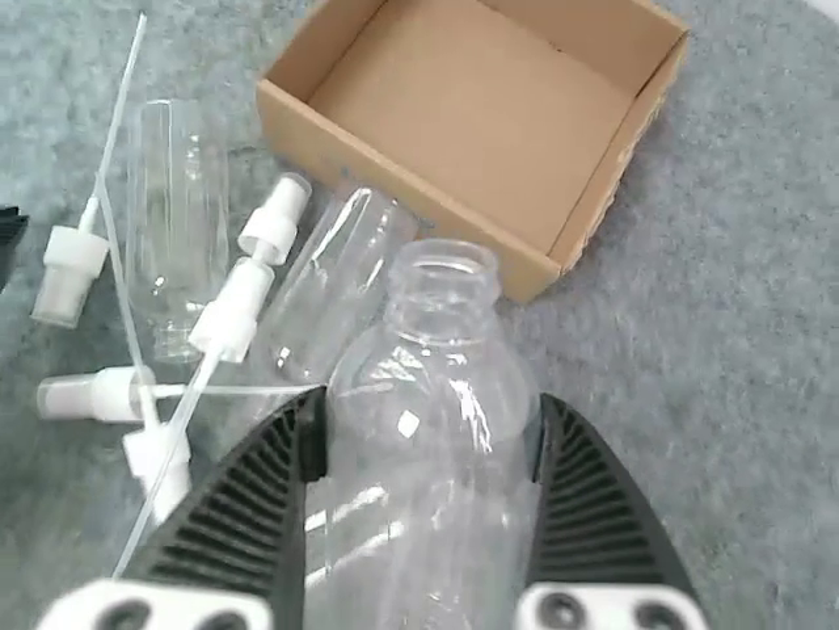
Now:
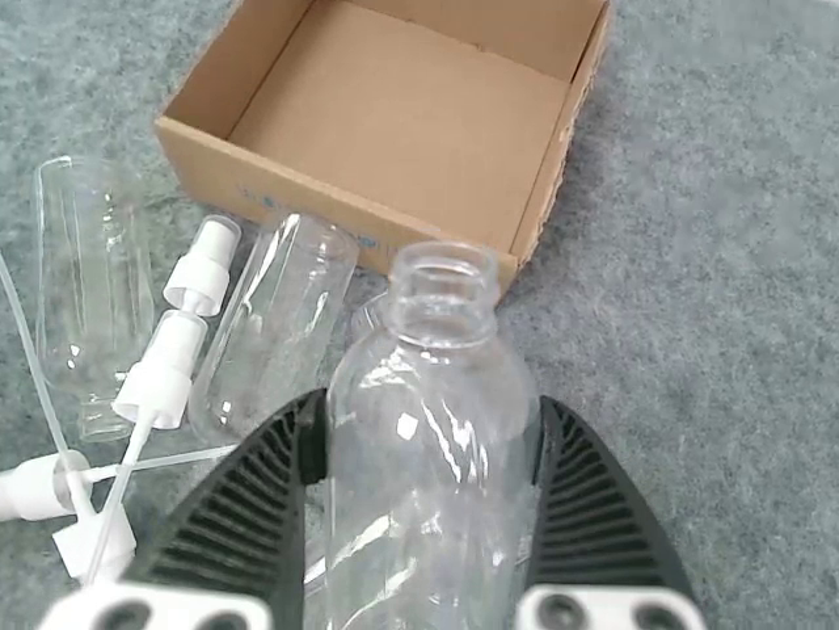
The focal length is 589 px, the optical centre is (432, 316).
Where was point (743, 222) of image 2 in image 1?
[767, 260]
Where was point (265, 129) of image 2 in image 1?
[345, 97]
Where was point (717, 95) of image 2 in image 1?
[769, 132]
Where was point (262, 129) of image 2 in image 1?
[343, 97]
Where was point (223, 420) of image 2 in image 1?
[280, 363]
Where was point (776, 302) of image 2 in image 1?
[781, 339]
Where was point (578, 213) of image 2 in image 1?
[618, 225]
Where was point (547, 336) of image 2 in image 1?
[569, 335]
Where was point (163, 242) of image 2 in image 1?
[240, 188]
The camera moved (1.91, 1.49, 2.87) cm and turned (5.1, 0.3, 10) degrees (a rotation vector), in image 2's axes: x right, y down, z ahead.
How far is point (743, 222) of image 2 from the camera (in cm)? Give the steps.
Same point in image 1: (767, 260)
Lens distortion: small
With the camera's turn undone = (767, 260) rotated by (-5.1, -0.3, -10) degrees = (750, 256)
Disparity in y = 256 - 222 = 34 px
Pixels from centre = 256 - 316 = -60 px
Depth = (focal length * move down - pixels from centre * move ahead) / disparity = (589 * 1.49 - (-60) * 2.87) / 34 = (877.61 - (-172.2)) / 34 = 1049.81 / 34 = 30.9 cm
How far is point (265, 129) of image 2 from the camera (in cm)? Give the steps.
Same point in image 1: (345, 97)
Lens distortion: small
With the camera's turn undone = (345, 97) rotated by (-5.1, -0.3, -10) degrees = (313, 172)
Disparity in x = 313 - 265 = 48 px
Pixels from centre = 313 - 432 = -119 px
Depth = (focal length * move right - pixels from centre * move ahead) / disparity = (589 * 1.91 - (-119) * 2.87) / 48 = (1124.99 - (-341.53)) / 48 = 1466.52 / 48 = 30.6 cm
